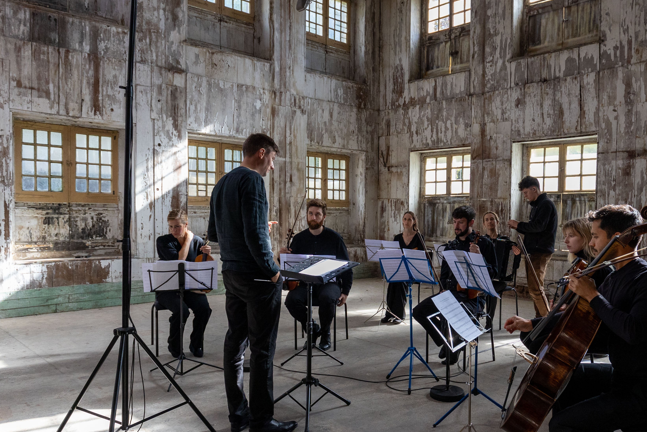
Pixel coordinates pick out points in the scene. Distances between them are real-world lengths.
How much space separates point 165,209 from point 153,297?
1374 millimetres

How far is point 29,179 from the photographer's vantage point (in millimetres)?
8235

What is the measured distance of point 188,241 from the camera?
5.77 meters

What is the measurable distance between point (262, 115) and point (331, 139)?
5.28 feet

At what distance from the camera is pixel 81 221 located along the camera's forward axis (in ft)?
28.4

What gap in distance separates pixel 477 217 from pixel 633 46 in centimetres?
364

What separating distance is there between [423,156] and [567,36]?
3532mm

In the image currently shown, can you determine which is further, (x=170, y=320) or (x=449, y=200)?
(x=449, y=200)

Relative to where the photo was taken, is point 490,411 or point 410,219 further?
point 410,219

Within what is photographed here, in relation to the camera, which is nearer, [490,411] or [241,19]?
[490,411]

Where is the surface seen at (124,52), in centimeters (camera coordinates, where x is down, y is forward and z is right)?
(-241, 881, -290)

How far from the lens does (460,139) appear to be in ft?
32.7

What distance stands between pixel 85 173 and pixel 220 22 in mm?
3450

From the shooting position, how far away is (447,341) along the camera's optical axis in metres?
3.79

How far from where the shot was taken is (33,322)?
7437mm

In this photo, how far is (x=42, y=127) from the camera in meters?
8.32

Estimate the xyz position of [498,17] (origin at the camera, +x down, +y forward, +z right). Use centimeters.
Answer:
(-339, 933, 302)

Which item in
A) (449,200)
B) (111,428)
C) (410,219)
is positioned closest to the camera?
(111,428)

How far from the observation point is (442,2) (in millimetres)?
10803

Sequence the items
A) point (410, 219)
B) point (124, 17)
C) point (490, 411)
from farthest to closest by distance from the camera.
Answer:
1. point (124, 17)
2. point (410, 219)
3. point (490, 411)

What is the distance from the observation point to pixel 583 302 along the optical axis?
94.5 inches

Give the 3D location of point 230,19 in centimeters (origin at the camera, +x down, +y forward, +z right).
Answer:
(-343, 1014, -156)

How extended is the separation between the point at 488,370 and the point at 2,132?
676 cm
